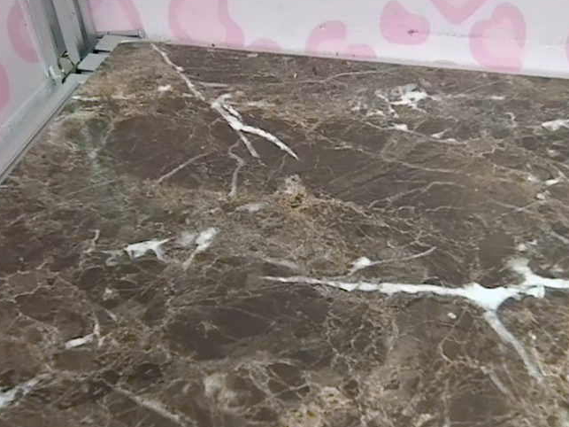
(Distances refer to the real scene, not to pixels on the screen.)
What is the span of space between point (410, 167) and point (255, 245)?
0.100m

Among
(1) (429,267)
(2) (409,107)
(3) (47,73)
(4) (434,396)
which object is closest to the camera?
(4) (434,396)

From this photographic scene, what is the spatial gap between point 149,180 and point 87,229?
0.141 feet

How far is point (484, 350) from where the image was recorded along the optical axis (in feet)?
0.773

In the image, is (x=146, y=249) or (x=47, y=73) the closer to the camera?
(x=146, y=249)

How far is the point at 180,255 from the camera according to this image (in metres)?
0.286

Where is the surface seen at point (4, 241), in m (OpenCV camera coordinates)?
(-0.133, 0.014, 0.300)

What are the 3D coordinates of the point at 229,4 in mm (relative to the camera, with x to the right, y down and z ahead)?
(-39, -144, 461)

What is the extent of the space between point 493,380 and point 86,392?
158 millimetres

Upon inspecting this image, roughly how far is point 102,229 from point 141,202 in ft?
0.081

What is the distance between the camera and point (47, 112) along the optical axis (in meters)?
0.386

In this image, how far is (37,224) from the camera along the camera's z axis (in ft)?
1.013

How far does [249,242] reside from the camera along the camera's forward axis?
0.290m

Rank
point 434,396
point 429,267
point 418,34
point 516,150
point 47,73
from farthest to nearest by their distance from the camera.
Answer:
1. point 47,73
2. point 418,34
3. point 516,150
4. point 429,267
5. point 434,396

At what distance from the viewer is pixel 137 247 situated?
11.48 inches

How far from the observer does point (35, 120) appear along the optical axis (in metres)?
0.380

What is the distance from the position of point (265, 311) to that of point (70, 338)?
81 mm

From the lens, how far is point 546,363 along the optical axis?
0.751ft

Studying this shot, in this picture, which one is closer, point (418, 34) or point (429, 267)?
point (429, 267)

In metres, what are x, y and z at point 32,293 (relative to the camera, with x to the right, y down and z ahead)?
(-0.110, 0.034, 0.274)

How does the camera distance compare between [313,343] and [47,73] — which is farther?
[47,73]

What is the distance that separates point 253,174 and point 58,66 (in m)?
0.226

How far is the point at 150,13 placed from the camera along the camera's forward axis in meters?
0.479
